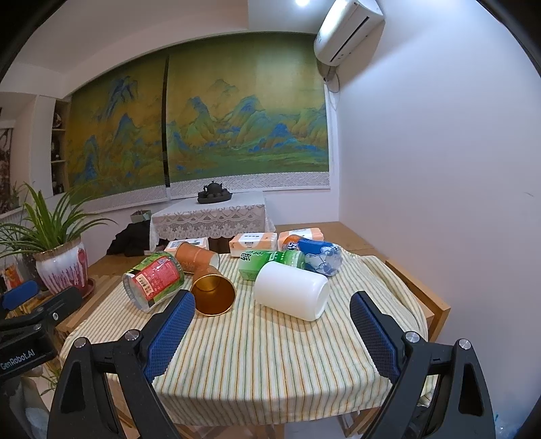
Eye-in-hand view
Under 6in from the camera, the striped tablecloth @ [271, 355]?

nope

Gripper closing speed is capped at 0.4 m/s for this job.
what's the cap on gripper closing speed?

The gripper closing speed is capped at 0.4 m/s.

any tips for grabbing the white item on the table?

Grip gently across its sides

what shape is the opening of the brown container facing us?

The opening is round.

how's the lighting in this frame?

Bright and fairly even

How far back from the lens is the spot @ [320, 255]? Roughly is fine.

15in

